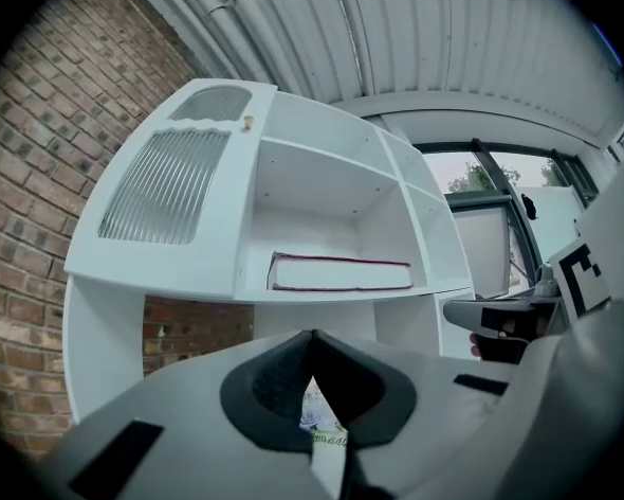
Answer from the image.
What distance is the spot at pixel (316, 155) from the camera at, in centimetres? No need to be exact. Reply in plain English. Approximately 36 cm.
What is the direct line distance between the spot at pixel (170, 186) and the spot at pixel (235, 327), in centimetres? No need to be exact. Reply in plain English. It's about 78 cm.
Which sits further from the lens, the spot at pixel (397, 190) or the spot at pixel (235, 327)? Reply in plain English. I'd go with the spot at pixel (235, 327).
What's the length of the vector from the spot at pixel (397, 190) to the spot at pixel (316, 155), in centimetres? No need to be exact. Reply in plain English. roughly 27 cm
